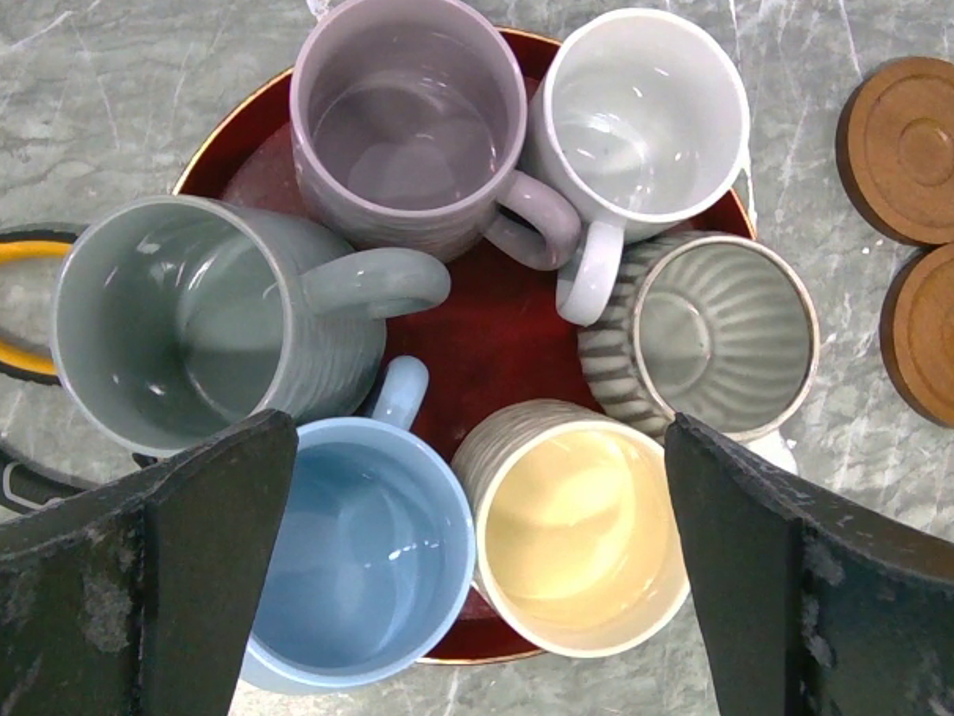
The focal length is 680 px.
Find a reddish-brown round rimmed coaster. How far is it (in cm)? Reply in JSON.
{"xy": [924, 136], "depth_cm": 39.4}
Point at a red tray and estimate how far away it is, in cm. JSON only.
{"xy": [493, 340], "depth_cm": 34.5}
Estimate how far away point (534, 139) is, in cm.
27.4
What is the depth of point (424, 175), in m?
0.345
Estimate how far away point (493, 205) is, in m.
0.279
